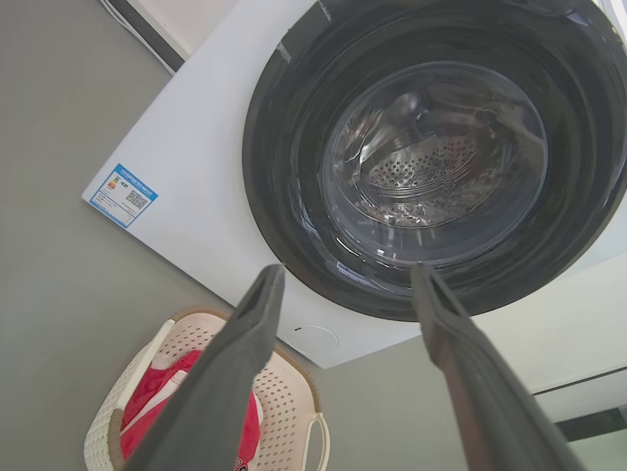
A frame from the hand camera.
Question: how far is the surface at (224, 27) from the surface at (369, 57) in real life
Answer: 15.5 cm

Question: How far away from the viewer does the surface at (92, 183) sit?
Answer: 48.8 cm

Question: Checking: how far is the surface at (92, 183) from the surface at (405, 220)?
Answer: 46.6 cm

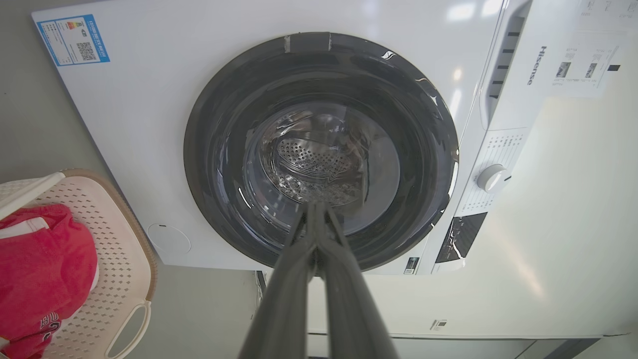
Question: how far is the surface at (98, 19) from the surface at (115, 62) in real life
Answer: 5.9 cm

Question: How far away from the viewer does the surface at (517, 77) sit?
Answer: 36.2 cm

Question: Checking: how far is the surface at (62, 330) from the surface at (100, 336)?
Answer: 6.1 cm

